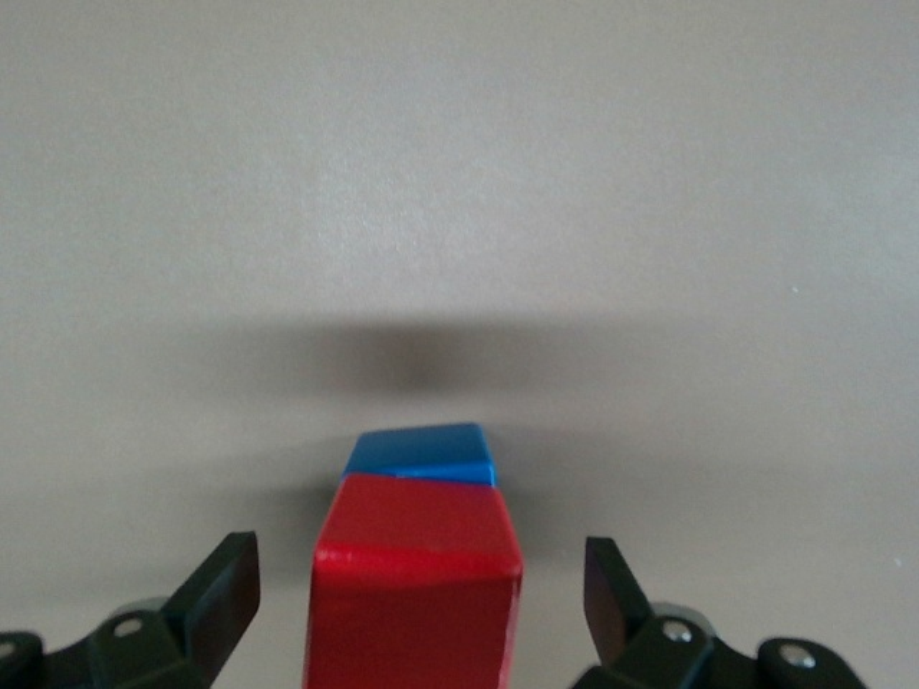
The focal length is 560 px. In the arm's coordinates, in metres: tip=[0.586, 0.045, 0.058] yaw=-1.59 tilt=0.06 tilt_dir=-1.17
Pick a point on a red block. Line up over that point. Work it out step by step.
Red block: at (417, 560)
Spot straight below the gripper: (426, 549)
Offset right in the picture ≈ -0.002 m
Offset up in the picture ≈ 0.013 m
Picture right, in the arm's axes = (cos(yaw), sin(yaw)) = (cos(-1.59), sin(-1.59)) = (-0.019, -1.000)
Picture up, in the arm's axes = (-sin(yaw), cos(yaw)) = (1.000, -0.019)
Move = offset right × picture right + offset up × picture up = -0.002 × (-0.019, -1.000) + 0.013 × (1.000, -0.019) = (0.013, 0.002) m
Target = tip + move = (0.586, 0.045) + (0.013, 0.002) = (0.599, 0.047) m
Distance to move = √(0.013² + 0.002²) = 0.013 m
Lined up to begin with (within 0.02 m)? 0.013 < 0.02, so yes
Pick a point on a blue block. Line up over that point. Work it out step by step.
Blue block: at (438, 452)
Spot straight below the gripper: (426, 549)
Offset right in the picture ≈ 0.005 m
Offset up in the picture ≈ 0.020 m
Picture right, in the arm's axes = (cos(yaw), sin(yaw)) = (cos(-1.59), sin(-1.59)) = (-0.019, -1.000)
Picture up, in the arm's axes = (-sin(yaw), cos(yaw)) = (1.000, -0.019)
Move = offset right × picture right + offset up × picture up = 0.005 × (-0.019, -1.000) + 0.020 × (1.000, -0.019) = (0.020, -0.005) m
Target = tip + move = (0.586, 0.045) + (0.020, -0.005) = (0.606, 0.040) m
Distance to move = √(0.020² + (-0.005)²) = 0.021 m
Lined up to begin with (within 0.02 m)? 0.021 ≥ 0.02, so no
